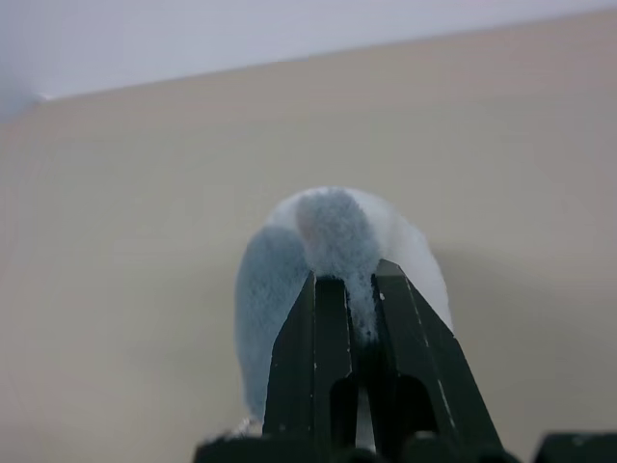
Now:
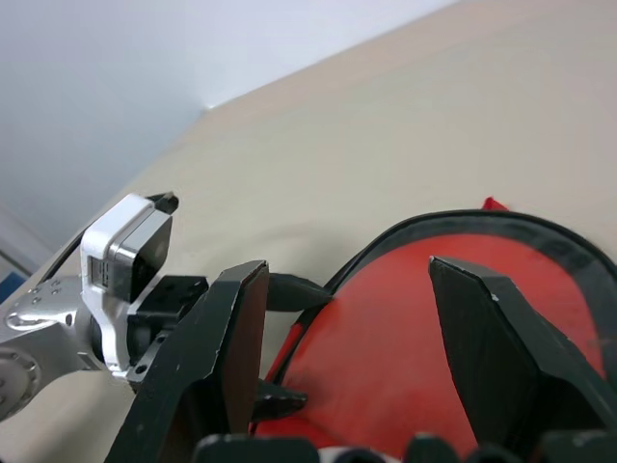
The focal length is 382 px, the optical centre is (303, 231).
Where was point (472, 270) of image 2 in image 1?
on the gripper
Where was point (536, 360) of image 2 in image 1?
on the gripper
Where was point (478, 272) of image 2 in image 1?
on the gripper
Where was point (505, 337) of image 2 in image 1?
on the gripper
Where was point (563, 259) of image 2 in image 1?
out of view
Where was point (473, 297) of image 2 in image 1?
on the gripper
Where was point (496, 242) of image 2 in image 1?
out of view
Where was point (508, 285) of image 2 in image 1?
on the gripper
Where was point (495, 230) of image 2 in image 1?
out of view
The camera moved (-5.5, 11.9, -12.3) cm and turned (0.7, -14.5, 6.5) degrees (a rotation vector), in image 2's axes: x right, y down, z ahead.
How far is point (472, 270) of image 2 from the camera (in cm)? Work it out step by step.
In image 1: it moves with the camera, so can't triangulate
Depth ≈ 8.2 cm
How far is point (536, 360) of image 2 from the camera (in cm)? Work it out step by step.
In image 1: it moves with the camera, so can't triangulate
Depth ≈ 6.0 cm
